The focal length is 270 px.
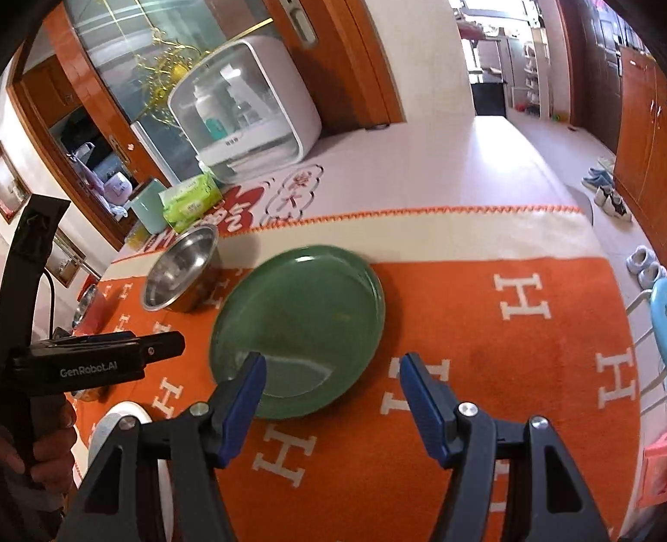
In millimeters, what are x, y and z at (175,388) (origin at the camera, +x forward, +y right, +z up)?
(243, -184, -132)

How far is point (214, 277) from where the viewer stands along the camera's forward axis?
32.1cm

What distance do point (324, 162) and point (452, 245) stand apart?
31.1cm

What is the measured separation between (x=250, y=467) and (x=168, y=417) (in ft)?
0.428

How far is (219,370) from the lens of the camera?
221 millimetres

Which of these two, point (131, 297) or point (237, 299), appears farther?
point (131, 297)

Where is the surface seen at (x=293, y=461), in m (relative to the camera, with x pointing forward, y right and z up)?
(0.159, -0.030, -0.142)

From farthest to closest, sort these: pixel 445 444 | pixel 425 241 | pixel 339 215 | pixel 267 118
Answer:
pixel 267 118 → pixel 339 215 → pixel 425 241 → pixel 445 444

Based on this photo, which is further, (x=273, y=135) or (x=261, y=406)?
(x=273, y=135)

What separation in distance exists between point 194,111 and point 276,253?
0.423 m

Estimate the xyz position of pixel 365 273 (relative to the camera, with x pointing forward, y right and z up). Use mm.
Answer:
(228, 27, -2)

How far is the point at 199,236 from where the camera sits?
0.364 m

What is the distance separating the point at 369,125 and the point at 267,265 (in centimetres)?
42.4

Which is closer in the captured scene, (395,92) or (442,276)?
(442,276)

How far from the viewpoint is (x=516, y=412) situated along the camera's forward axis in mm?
127

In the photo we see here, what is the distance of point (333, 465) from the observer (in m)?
0.150

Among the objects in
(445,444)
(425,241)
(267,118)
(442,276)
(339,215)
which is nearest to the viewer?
(445,444)

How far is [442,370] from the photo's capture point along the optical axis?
0.170 m

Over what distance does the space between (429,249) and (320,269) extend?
109mm

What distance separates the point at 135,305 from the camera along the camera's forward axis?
401mm

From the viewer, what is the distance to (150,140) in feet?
1.921

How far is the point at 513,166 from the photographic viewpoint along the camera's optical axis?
11.20 inches

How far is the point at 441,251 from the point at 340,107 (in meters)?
0.443
